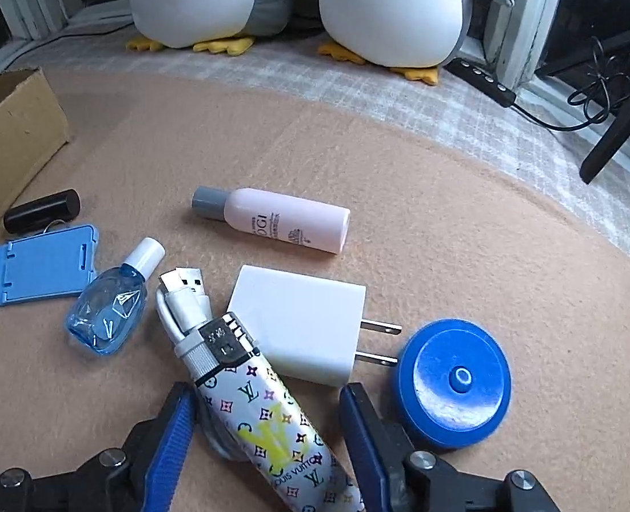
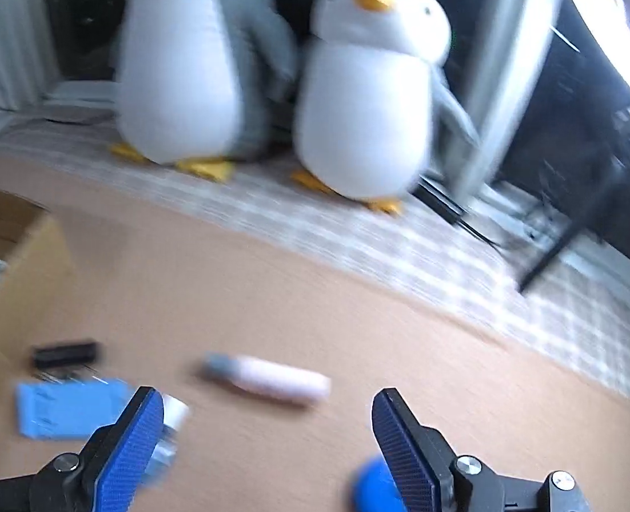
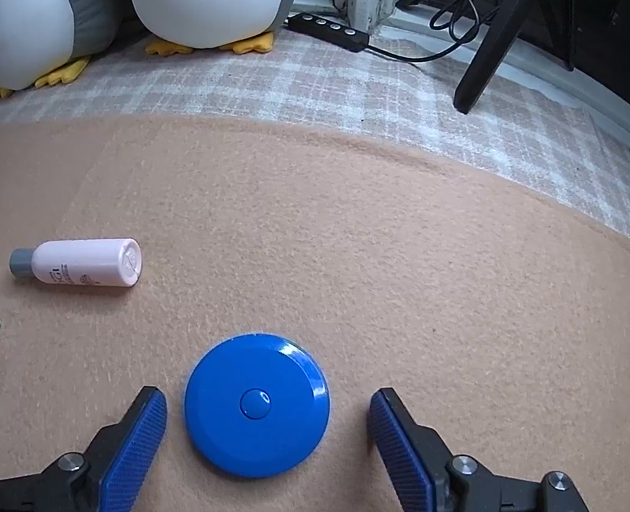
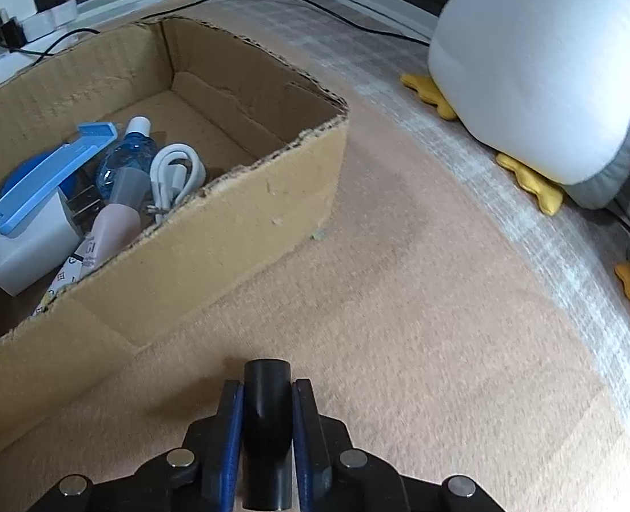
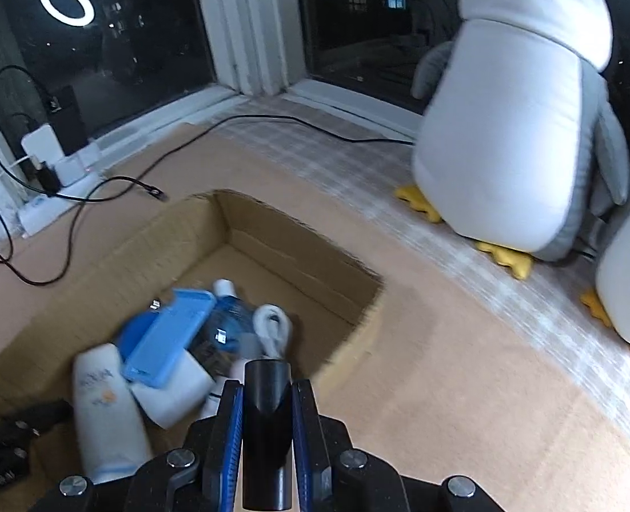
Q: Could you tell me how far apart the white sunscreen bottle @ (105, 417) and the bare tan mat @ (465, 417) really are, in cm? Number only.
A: 23.0
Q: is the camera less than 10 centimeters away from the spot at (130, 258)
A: No
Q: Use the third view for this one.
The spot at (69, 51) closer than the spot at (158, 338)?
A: No
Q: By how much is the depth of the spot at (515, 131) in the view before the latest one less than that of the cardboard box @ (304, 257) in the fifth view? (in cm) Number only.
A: 5.8
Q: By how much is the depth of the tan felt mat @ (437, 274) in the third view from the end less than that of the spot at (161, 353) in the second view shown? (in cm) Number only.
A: 5.9
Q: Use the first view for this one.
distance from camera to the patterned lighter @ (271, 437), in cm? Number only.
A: 9.5
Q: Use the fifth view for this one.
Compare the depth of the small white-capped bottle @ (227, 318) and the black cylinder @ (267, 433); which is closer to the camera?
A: black cylinder
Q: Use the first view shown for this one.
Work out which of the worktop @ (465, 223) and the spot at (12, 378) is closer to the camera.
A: spot at (12, 378)
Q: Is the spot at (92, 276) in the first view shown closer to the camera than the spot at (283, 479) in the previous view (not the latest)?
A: No
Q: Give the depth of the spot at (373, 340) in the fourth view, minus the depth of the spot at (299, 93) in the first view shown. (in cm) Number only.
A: -9.9
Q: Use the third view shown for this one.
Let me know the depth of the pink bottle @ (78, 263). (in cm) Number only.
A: 12.3
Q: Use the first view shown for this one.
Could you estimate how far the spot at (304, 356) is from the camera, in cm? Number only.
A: 11.1
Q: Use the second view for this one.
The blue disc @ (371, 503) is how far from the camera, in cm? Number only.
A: 15.6
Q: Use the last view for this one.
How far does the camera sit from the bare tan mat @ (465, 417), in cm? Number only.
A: 20.2
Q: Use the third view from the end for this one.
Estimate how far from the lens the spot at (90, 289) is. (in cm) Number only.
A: 13.6
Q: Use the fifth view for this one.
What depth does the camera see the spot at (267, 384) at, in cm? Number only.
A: 11.0
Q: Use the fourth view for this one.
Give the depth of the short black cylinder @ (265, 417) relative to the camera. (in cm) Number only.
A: 10.2
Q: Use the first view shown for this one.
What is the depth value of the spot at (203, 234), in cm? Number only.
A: 16.3
